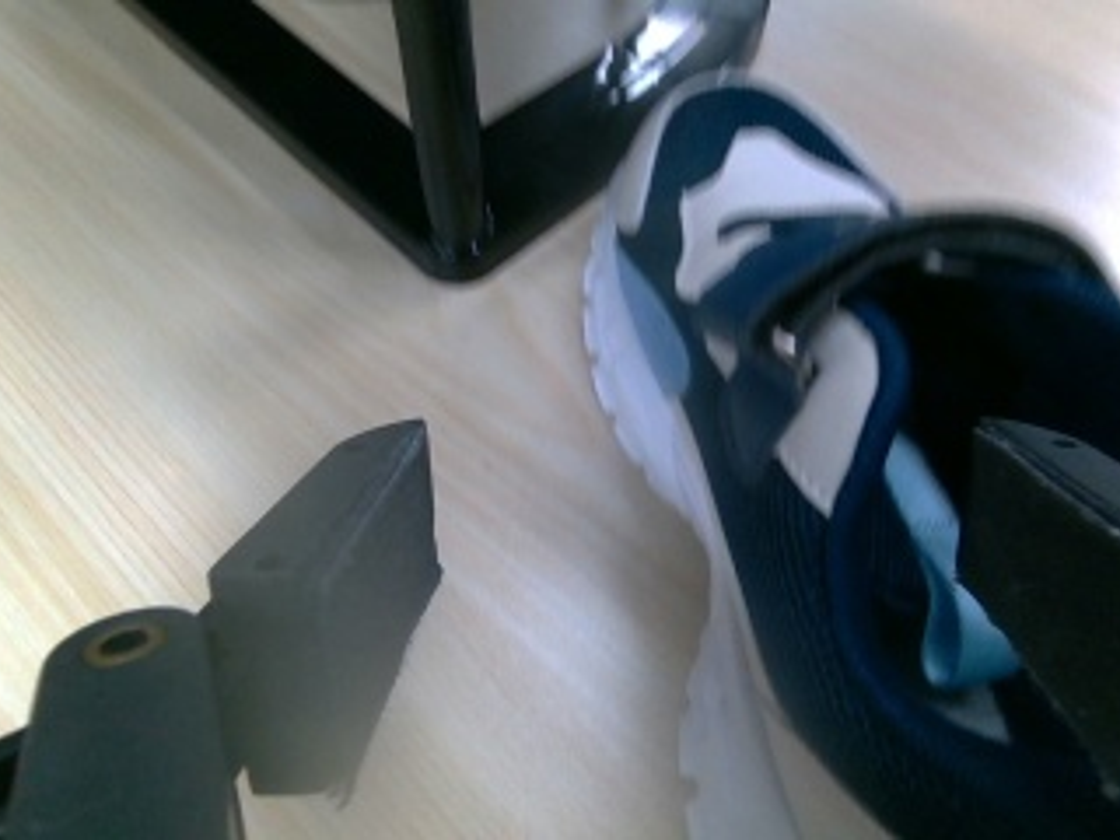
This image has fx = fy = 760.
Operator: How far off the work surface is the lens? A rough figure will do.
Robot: around 18 cm
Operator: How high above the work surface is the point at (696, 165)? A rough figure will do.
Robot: around 5 cm
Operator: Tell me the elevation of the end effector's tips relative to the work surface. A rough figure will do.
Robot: around 8 cm
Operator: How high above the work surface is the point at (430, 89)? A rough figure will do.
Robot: around 6 cm
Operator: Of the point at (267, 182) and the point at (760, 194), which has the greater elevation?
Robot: the point at (760, 194)
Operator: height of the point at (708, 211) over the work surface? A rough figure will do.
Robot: around 5 cm
